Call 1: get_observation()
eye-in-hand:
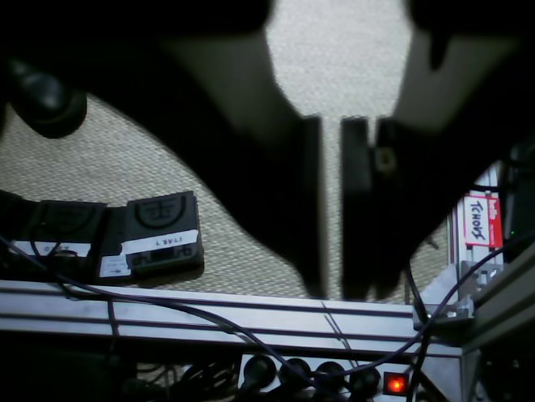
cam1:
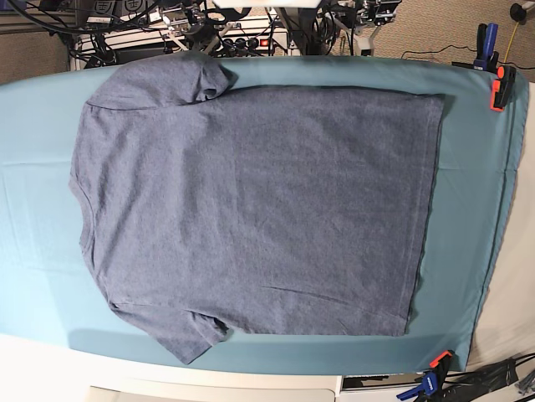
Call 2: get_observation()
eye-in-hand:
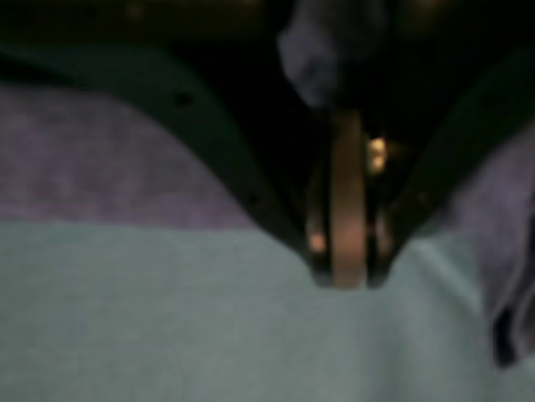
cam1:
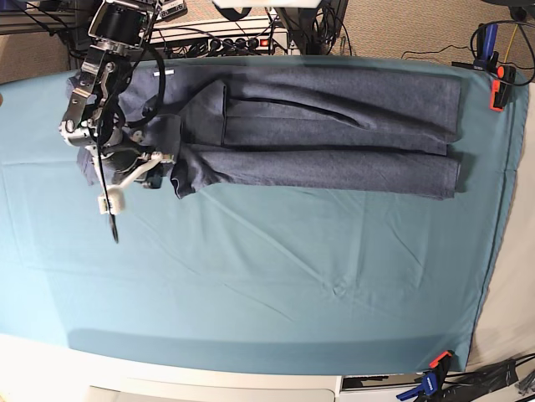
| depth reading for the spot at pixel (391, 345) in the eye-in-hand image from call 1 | 496 millimeters |
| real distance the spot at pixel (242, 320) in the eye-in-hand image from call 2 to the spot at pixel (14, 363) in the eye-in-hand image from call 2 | 63 millimeters |
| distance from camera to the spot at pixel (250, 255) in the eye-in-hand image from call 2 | 142 millimeters |
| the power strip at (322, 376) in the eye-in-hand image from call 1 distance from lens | 491 millimeters |
